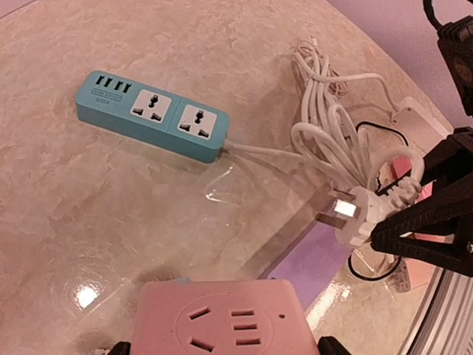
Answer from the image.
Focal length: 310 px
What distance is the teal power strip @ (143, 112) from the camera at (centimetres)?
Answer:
29.0
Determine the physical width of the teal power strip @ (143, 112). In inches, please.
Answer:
2.2
